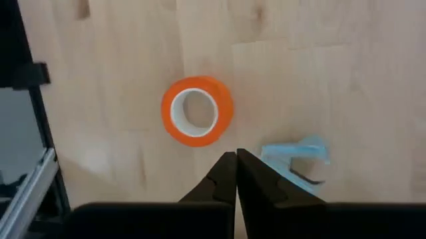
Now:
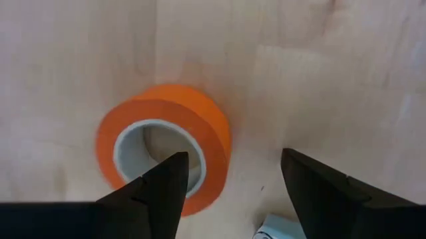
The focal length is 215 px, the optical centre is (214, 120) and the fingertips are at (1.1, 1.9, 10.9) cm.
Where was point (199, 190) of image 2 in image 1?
[215, 126]
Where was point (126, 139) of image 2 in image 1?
[176, 102]
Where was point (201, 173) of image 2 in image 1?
[215, 117]
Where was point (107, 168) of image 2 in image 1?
[167, 123]
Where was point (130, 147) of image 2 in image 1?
[178, 112]
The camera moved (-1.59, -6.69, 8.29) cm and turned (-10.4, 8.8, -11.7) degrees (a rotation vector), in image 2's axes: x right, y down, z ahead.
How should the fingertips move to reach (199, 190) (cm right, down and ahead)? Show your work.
Match in image 1: (215, 126)
Lens distortion: small
With the camera's turn undone = (215, 126) rotated by (10.4, -8.8, 11.7) degrees = (184, 83)
Disparity in y = 83 − 190 = -107 px
Pixels from centre = 83 − 120 = -37 px
Depth = (focal length × move down − pixels from centre × move ahead) ÷ disparity = (215 × (-6.69) − (-37) × 8.29) ÷ (-107) = (-1438.35 − (-306.73)) ÷ (-107) = -1131.62 ÷ (-107) = 10.6 cm
Right of the camera = (x − centre x) × depth ÷ focal length = (199 − 214) × 10.6 ÷ 215 = -0.7 cm
Down from the camera = (y − centre y) × depth ÷ focal length = (190 − 120) × 10.6 ÷ 215 = 3.5 cm
Offset = (right, down, depth) − fingertips = (-0.7, 3.5, 10.6) − (1.1, 1.9, 10.9) = (-1.8, 1.6, -0.3) cm
Between the fingers? maybe
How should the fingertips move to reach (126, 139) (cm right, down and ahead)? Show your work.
Match in image 1: (176, 102)
Lens distortion: small
With the camera's turn undone = (176, 102) rotated by (10.4, -8.8, 11.7) degrees = (148, 49)
Disparity in y = 49 − 139 = -90 px
Pixels from centre = 49 − 120 = -71 px
Depth = (focal length × move down − pixels from centre × move ahead) ÷ disparity = (215 × (-6.69) − (-71) × 8.29) ÷ (-90) = (-1438.35 − (-588.59)) ÷ (-90) = -849.76 ÷ (-90) = 9.4 cm
Right of the camera = (x − centre x) × depth ÷ focal length = (126 − 214) × 9.4 ÷ 215 = -3.8 cm
Down from the camera = (y − centre y) × depth ÷ focal length = (139 − 120) × 9.4 ÷ 215 = 0.8 cm
Offset = (right, down, depth) − fingertips = (-3.8, 0.8, 9.4) − (1.1, 1.9, 10.9) = (-4.9, -1.1, -1.5) cm
Between the fingers? maybe
